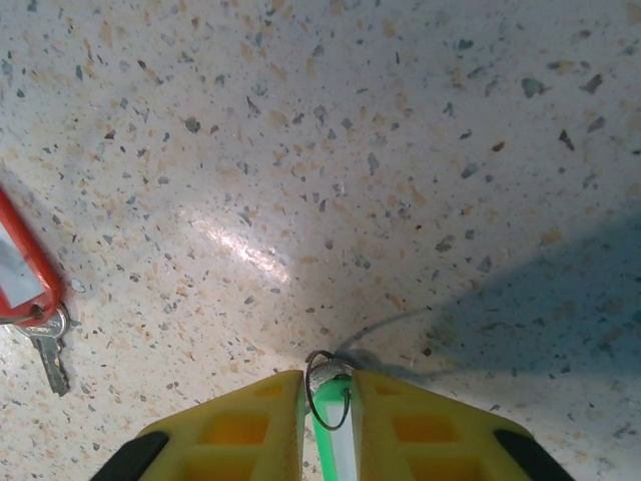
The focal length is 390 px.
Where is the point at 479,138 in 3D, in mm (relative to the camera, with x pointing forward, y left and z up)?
(77, -31, 21)

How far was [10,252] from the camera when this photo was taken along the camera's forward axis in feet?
0.373

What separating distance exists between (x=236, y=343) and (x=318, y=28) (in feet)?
0.260

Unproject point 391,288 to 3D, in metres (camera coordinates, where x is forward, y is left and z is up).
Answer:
(0.092, -0.016, -0.010)

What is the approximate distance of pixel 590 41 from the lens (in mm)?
68

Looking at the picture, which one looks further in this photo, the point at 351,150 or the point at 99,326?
the point at 99,326

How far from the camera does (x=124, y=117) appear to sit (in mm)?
93

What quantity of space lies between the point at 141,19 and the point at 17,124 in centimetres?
4.7

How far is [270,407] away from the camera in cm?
7.2

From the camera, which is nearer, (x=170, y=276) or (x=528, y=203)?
(x=528, y=203)

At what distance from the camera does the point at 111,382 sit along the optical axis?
12.4cm

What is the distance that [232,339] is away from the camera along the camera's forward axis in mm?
107

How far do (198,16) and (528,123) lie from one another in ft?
0.230

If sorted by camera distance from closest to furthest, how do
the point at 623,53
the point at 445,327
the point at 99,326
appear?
the point at 623,53 → the point at 445,327 → the point at 99,326

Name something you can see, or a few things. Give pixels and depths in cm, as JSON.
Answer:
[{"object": "red-tagged key", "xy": [22, 271], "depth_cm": 11.3}, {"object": "worktop", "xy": [401, 150], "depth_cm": 8.1}, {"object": "green-tagged key", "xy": [328, 441], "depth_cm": 10.9}]

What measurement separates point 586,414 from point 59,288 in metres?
0.144

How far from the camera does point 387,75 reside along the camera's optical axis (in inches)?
3.04

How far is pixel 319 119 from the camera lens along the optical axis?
0.272 feet
